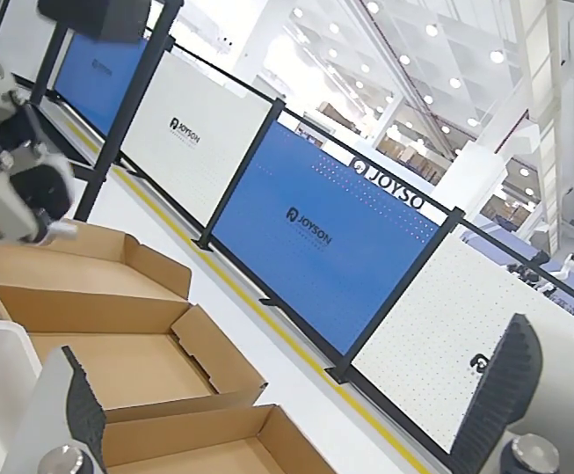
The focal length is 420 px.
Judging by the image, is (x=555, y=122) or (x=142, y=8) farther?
(x=555, y=122)

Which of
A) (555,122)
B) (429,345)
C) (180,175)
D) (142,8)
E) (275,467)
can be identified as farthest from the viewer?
(555,122)

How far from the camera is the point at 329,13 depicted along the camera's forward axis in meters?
5.738

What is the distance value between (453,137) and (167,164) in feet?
16.864

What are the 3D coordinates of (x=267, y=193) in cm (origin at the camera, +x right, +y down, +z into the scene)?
(-6.8, -11.4, 129.7)

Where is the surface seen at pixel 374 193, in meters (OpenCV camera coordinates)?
(0.218, -0.101, 1.122)

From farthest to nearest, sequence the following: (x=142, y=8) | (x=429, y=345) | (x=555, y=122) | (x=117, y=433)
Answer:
(x=555, y=122), (x=429, y=345), (x=117, y=433), (x=142, y=8)

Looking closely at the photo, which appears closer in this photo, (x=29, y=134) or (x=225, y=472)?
(x=29, y=134)

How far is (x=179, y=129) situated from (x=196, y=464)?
1276 mm

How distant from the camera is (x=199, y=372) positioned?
634 millimetres

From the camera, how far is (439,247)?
1001 mm

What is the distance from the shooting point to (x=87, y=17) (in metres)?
0.230

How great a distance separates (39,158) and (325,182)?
3.176ft

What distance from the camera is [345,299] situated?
108.6 cm

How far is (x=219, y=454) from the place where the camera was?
0.507 metres

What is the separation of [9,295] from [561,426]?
1.963 feet

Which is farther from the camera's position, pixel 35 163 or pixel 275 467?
pixel 275 467

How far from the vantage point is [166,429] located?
45.3cm

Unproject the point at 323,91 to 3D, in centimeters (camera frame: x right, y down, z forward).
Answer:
(47.2, -196.9, 617.5)

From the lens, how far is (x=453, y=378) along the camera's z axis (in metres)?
0.909

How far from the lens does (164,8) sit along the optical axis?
0.740 metres

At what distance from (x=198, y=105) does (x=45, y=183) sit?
1318mm

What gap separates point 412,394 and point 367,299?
0.832ft
